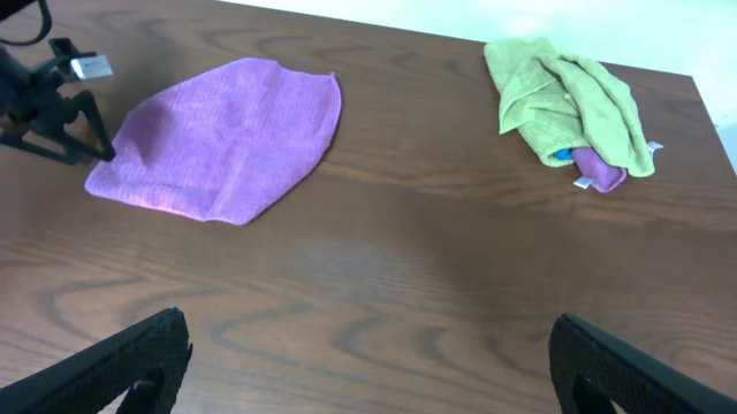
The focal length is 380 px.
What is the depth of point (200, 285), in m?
0.430
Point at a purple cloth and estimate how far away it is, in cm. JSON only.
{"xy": [221, 142], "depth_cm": 52.8}
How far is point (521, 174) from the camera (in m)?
0.544
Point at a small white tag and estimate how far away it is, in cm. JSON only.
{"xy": [90, 68], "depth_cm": 43.2}
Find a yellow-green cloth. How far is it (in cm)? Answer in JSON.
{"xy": [569, 107], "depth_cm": 52.7}
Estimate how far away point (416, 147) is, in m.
0.552
